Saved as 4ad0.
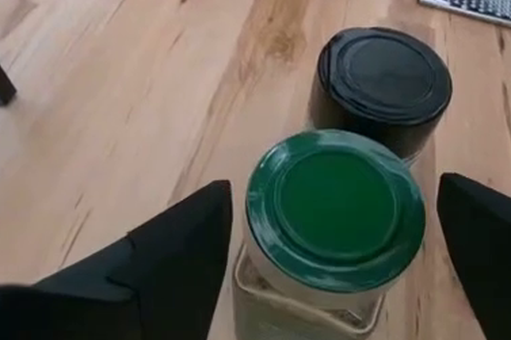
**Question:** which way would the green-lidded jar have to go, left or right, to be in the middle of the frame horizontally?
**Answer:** left

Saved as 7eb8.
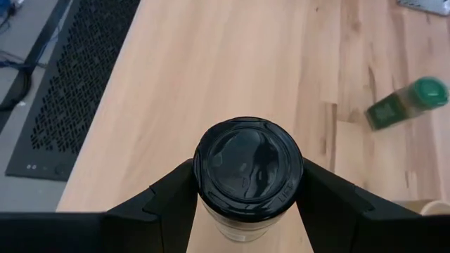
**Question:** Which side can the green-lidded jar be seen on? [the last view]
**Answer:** right

